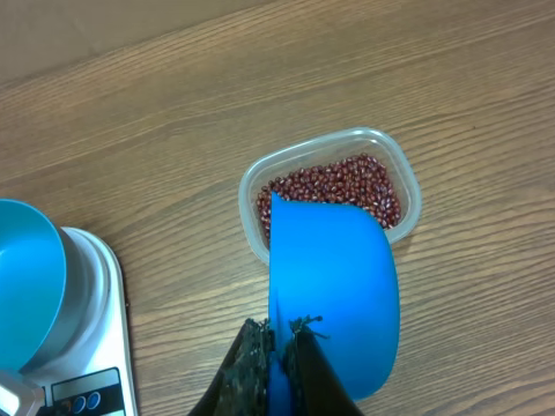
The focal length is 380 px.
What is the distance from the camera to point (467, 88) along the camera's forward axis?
0.440 metres

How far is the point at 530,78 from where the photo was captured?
43.4 cm

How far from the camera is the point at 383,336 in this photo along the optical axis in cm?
9.2

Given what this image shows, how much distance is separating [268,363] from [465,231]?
0.369m

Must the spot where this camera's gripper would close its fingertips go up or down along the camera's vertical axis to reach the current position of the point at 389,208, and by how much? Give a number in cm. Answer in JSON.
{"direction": "up", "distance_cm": 3.4}

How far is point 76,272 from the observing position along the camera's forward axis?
336 mm

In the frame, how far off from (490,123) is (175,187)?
1.223 ft

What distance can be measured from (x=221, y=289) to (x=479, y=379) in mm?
260

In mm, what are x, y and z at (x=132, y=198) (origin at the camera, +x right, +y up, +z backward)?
(-171, 12, -446)

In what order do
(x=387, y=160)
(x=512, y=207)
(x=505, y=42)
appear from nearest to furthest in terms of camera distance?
(x=387, y=160) < (x=512, y=207) < (x=505, y=42)

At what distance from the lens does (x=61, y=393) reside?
14.17 inches

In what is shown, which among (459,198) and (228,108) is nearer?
(459,198)

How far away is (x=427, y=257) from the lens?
379 millimetres

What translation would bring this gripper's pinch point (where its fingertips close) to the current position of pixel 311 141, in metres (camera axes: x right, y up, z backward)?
(0.031, 0.098, -0.266)

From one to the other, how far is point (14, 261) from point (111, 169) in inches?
5.65

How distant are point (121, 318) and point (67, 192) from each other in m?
0.182

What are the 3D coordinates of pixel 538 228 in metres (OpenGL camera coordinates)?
(0.267, -0.021, -0.374)

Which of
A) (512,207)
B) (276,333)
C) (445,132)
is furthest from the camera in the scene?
(445,132)

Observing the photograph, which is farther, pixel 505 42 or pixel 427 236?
pixel 505 42

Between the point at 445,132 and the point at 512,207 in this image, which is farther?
the point at 445,132

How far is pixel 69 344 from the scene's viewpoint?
0.354 meters

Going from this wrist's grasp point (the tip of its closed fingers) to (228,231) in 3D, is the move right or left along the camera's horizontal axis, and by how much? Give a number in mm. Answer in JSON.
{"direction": "left", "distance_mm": 56}

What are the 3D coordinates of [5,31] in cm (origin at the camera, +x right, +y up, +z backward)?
(-34.0, 22.0, -47.1)

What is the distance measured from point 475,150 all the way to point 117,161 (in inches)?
16.67

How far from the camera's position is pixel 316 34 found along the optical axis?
49.7 cm

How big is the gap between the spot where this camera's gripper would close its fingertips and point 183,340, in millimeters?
320

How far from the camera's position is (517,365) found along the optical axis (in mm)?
335
